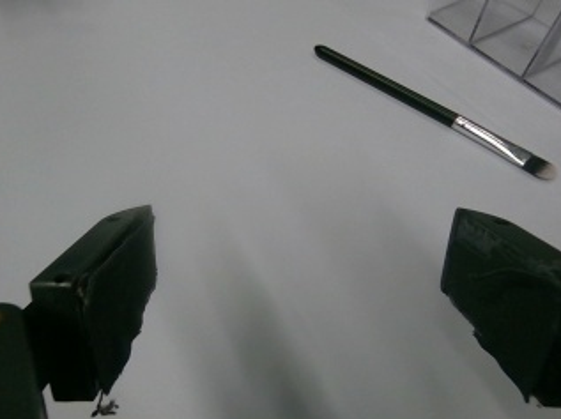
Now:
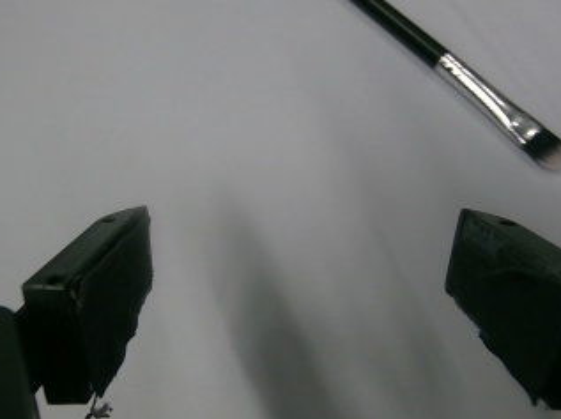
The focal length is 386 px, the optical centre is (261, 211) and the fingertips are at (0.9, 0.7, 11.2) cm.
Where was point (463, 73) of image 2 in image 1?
[474, 127]
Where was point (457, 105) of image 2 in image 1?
[473, 146]
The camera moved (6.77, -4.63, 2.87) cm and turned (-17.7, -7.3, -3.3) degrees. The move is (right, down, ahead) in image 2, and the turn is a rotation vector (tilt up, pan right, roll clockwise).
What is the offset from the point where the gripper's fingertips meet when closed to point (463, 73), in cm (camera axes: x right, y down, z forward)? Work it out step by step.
Same point in image 1: (474, 127)
Lens distortion: small
Corrected for the turn = (474, 127) rotated by (17.7, 7.3, 3.3) degrees = (587, -9)
Shift in x = 587 - 463 = 124 px
Pixels from centre = 587 - 261 = 326 px
Depth = (focal length × move right - pixels from centre × move ahead) / shift = (386 × 6.77 - 326 × 2.87) / 124 = (2613.22 - 935.62) / 124 = 1677.6 / 124 = 13.5 cm
Right of the camera ≈ 7.2 cm
Down from the camera ≈ -4.9 cm
Offset = (right, down, depth) - fingertips = (7.2, -4.9, 13.5) - (0.9, 0.7, 11.2) = (6.3, -5.6, 2.3) cm
If I closed now, would that point be between the fingertips? no
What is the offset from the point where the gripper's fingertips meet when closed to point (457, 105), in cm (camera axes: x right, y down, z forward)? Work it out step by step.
Same point in image 1: (473, 146)
Lens distortion: small
Corrected for the turn = (473, 146) rotated by (17.7, 7.3, 3.3) degrees = (579, 17)
Shift in x = 579 - 457 = 122 px
Pixels from centre = 579 - 261 = 318 px
Depth = (focal length × move right - pixels from centre × move ahead) / shift = (386 × 6.77 - 318 × 2.87) / 122 = (2613.22 - 912.66) / 122 = 1700.56 / 122 = 13.9 cm
Right of the camera = (x - centre x) × depth / focal length = (457 - 261) × 13.9 / 386 = 7.1 cm
Down from the camera = (y - centre y) × depth / focal length = (105 - 211) × 13.9 / 386 = -3.8 cm
Offset = (right, down, depth) - fingertips = (7.1, -3.8, 13.9) - (0.9, 0.7, 11.2) = (6.2, -4.5, 2.7) cm
If I closed now, would that point be between the fingertips? no
